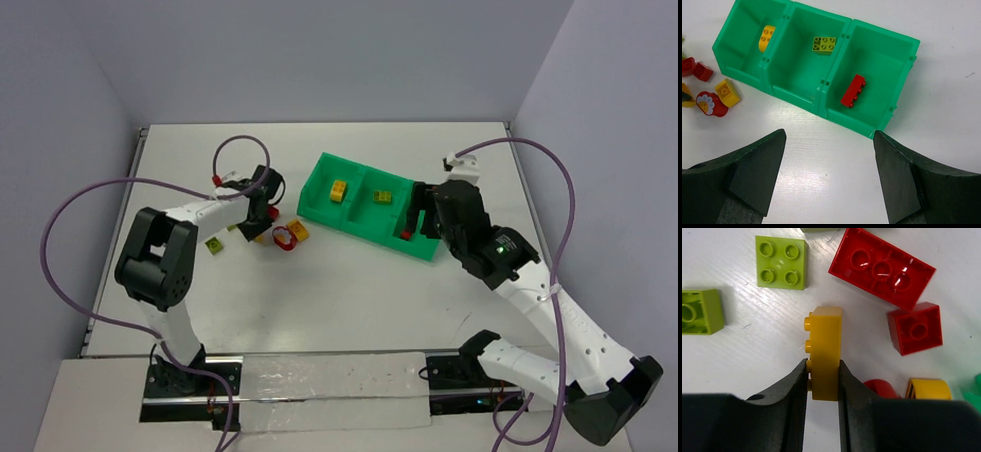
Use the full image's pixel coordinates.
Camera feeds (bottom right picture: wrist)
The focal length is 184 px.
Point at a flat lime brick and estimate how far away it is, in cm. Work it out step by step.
Pixel: (781, 262)
Opposite edges: (779, 288), (782, 238)
Span in the image = sqrt((782 - 779)**2 + (288 - 238)**2) = 50 px
Real span ~ 3.1 cm
Distance from the camera = focal length * real span / span in the image = 184 * 3.1 / 50 = 11.4 cm
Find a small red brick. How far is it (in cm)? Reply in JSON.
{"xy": [915, 328], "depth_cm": 13.5}
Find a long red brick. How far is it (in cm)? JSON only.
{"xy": [882, 267], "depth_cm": 11.7}
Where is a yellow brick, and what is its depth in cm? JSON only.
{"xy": [929, 389], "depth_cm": 15.7}
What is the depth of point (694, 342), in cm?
15.8
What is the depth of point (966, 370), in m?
0.17
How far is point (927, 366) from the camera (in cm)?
16.5
